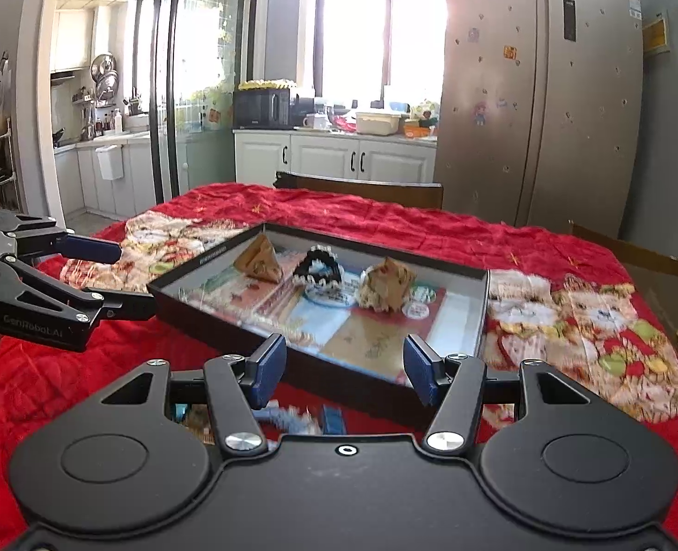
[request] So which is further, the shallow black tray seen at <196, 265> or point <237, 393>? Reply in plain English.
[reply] Of the two, the shallow black tray seen at <196, 265> and point <237, 393>, the farther is the shallow black tray seen at <196, 265>.
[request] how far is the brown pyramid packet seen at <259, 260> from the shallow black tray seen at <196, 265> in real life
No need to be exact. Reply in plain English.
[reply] The vector from the shallow black tray seen at <196, 265> to the brown pyramid packet seen at <259, 260> has a length of 79 mm.
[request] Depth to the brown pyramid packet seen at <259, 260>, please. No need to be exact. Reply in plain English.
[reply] From where the picture was taken, the brown pyramid packet seen at <259, 260> is about 397 mm away.
